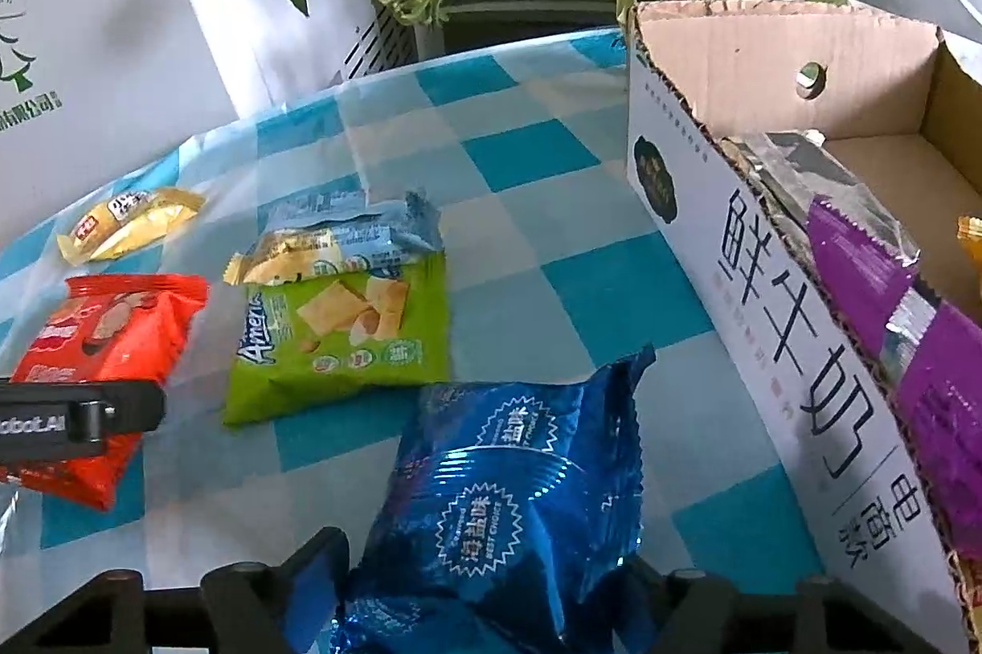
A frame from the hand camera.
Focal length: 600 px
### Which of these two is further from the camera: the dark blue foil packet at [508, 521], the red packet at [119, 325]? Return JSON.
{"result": "red packet"}

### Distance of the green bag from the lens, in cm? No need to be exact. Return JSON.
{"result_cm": 20}

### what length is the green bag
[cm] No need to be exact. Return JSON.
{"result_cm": 8}

